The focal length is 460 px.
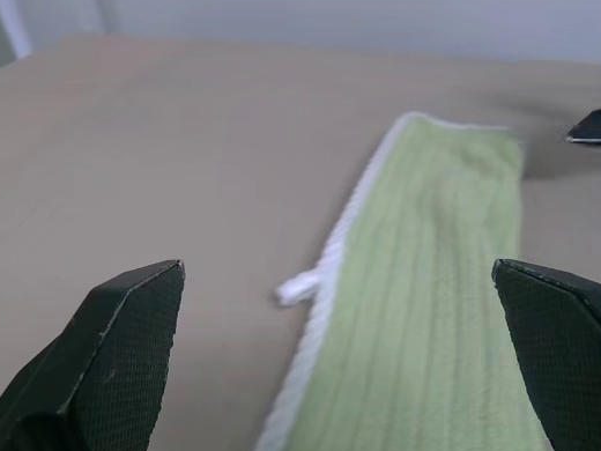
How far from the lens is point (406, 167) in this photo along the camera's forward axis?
0.326 meters

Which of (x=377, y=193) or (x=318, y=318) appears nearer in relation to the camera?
(x=318, y=318)

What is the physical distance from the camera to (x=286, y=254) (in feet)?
0.861

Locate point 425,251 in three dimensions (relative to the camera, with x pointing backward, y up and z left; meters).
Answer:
(-0.255, -0.015, -0.070)

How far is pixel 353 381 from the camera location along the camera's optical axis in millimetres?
192

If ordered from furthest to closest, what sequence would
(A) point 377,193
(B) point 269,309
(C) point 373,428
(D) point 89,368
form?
1. (A) point 377,193
2. (B) point 269,309
3. (C) point 373,428
4. (D) point 89,368

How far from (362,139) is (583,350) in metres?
0.321

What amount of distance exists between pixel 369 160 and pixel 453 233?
0.334ft

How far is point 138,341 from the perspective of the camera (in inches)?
2.94

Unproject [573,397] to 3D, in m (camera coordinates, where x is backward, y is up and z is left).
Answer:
(-0.072, -0.028, -0.044)

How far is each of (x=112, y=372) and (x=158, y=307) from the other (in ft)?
0.074

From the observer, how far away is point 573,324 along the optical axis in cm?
7.3

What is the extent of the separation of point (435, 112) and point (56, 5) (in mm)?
796

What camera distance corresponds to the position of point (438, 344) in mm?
206

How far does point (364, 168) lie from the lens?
13.30 inches

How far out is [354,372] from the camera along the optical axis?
19.5cm

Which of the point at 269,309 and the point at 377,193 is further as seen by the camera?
the point at 377,193
